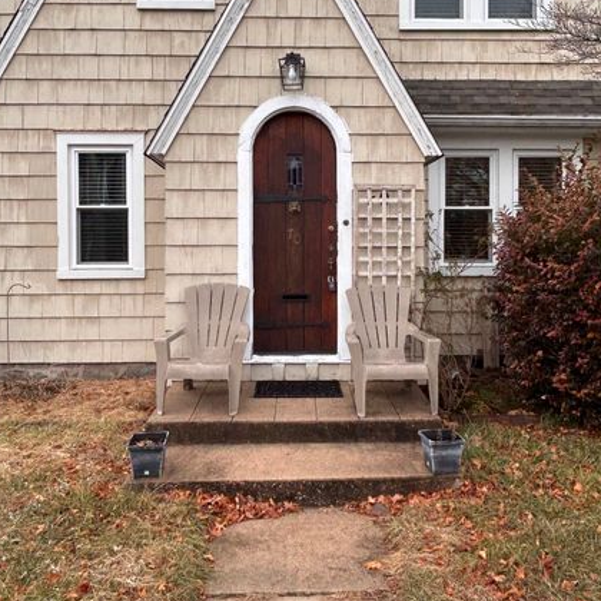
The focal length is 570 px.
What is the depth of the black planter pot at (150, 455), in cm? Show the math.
Opposite edges: (148, 431), (148, 478)
Actual span ≈ 32.6 cm
Apparent span = 478 − 431 = 47 px
Depth = focal length × actual span ÷ apparent span = 570 × 32.6 ÷ 47 = 395.4 cm
